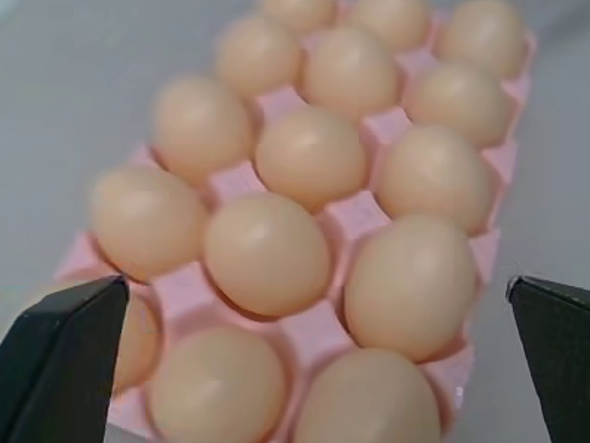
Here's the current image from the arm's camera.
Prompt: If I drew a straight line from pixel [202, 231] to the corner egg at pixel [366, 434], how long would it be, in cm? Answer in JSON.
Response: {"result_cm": 8.5}

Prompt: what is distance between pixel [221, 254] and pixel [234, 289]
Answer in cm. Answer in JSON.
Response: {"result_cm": 1.1}

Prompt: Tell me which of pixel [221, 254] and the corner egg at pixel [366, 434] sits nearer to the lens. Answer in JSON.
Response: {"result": "corner egg at pixel [366, 434]"}

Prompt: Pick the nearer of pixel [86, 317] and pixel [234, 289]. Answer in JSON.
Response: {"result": "pixel [86, 317]"}

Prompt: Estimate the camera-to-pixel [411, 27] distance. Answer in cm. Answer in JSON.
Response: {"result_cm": 26.3}

